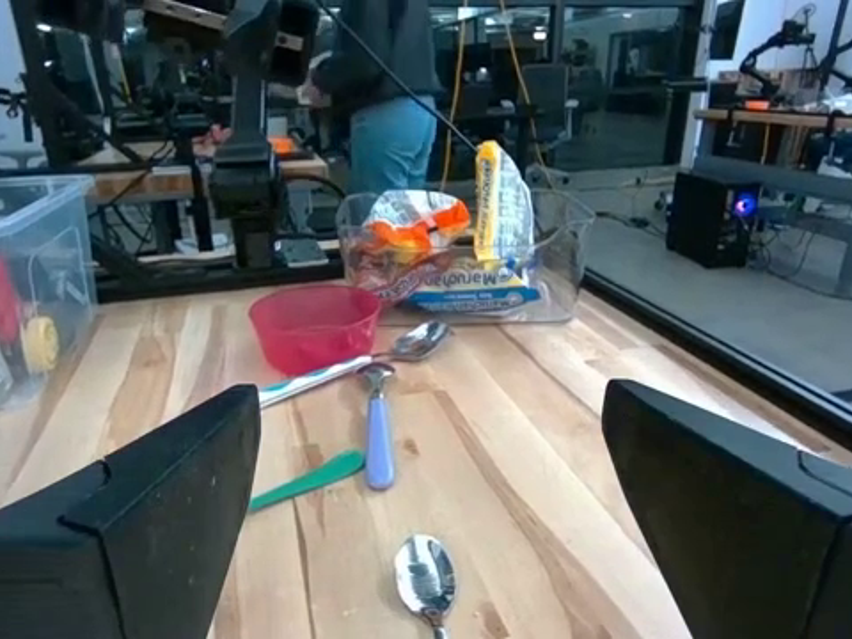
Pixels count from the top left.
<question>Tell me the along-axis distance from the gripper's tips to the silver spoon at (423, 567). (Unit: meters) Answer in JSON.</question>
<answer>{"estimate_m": 0.127}</answer>
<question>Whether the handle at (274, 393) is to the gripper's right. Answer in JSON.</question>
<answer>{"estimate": false}</answer>
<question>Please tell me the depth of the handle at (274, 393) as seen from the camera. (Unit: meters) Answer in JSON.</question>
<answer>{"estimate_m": 0.454}</answer>
